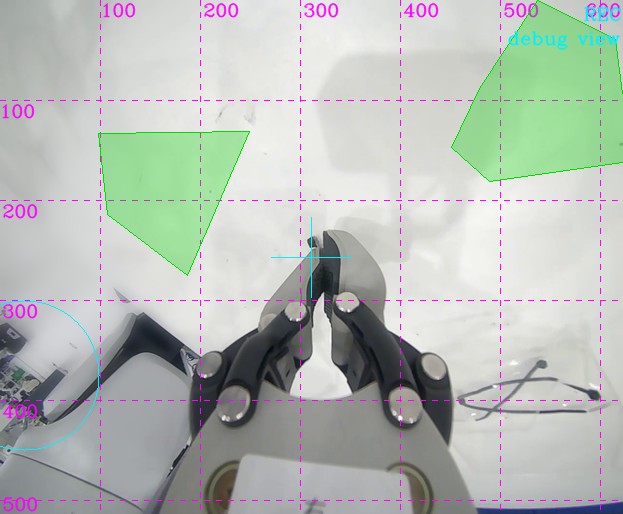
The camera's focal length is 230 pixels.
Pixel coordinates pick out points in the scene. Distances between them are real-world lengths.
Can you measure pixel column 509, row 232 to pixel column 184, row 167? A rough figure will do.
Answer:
Roughly 16 cm.
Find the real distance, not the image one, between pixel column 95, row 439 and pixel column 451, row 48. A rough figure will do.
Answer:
Roughly 53 cm.
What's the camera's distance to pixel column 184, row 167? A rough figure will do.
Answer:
Roughly 12 cm.
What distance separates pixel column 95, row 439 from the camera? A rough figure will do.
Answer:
Roughly 28 cm.
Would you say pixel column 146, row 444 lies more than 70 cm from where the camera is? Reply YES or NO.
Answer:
NO.
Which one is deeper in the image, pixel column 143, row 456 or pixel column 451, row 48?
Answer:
Pixel column 143, row 456.
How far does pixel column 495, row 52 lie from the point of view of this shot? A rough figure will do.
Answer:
Roughly 7 cm.
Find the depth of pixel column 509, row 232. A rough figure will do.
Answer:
Roughly 10 cm.
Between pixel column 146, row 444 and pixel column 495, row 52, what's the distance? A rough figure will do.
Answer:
Roughly 55 cm.
